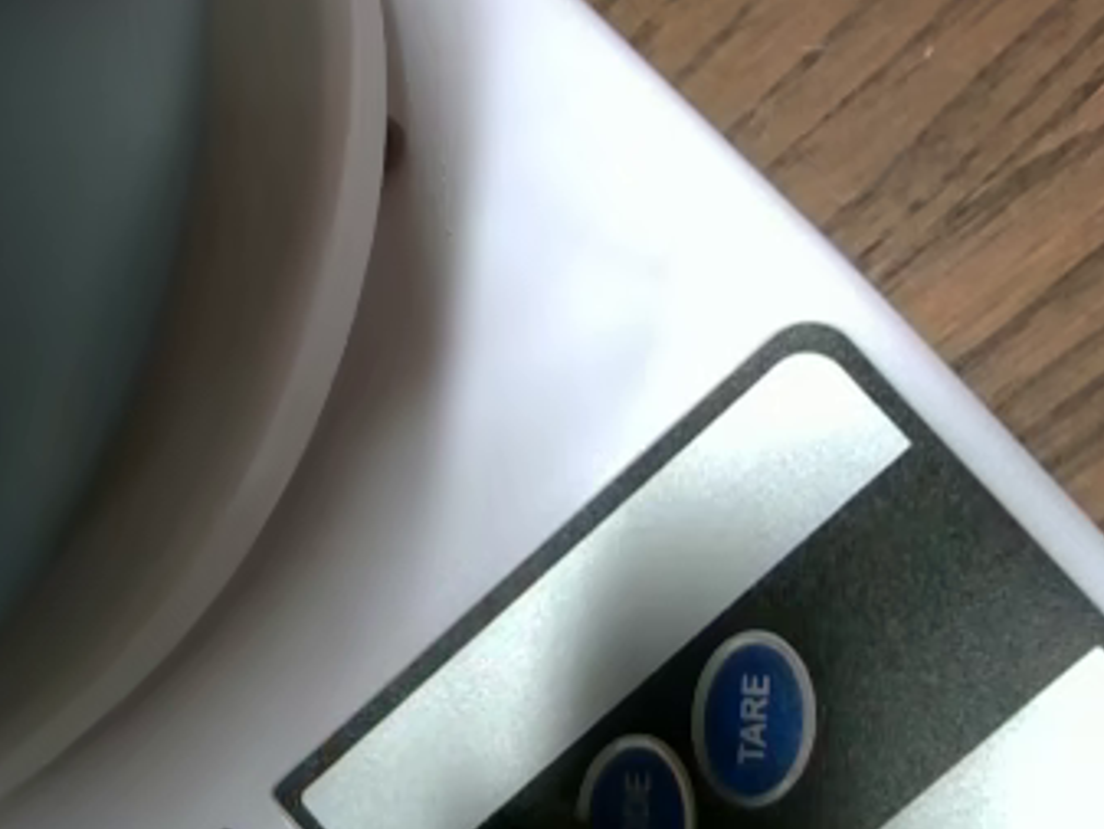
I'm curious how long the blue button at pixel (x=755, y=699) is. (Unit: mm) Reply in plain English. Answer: The estimated length of the blue button at pixel (x=755, y=699) is 15 mm.
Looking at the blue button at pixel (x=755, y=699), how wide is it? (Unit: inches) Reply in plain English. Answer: The blue button at pixel (x=755, y=699) measures 0.4 in across.
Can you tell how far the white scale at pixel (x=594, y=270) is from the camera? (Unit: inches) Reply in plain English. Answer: Along the camera's viewing axis, the white scale at pixel (x=594, y=270) is 3.9 in out.
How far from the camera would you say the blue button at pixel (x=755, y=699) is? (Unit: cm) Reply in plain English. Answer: Relative to the camera, the blue button at pixel (x=755, y=699) sits at a depth of 9.6 cm.
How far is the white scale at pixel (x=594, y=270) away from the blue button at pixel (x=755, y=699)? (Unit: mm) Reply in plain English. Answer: The distance from the white scale at pixel (x=594, y=270) to the blue button at pixel (x=755, y=699) is 42 mm.
